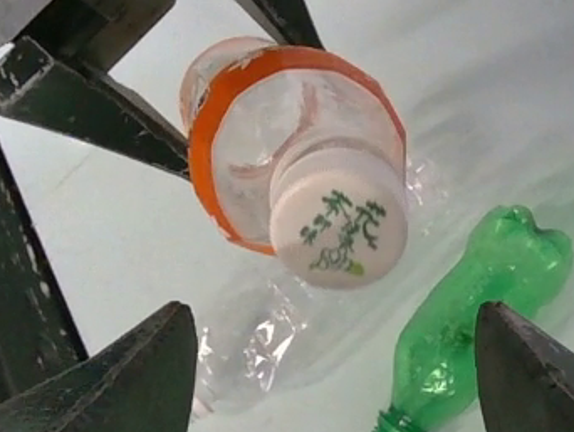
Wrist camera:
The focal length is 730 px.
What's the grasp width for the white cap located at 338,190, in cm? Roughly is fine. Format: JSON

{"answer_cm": 3}

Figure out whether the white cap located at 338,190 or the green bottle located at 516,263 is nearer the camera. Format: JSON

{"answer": "white cap"}

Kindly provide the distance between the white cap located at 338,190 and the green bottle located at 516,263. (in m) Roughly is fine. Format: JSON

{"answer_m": 0.27}

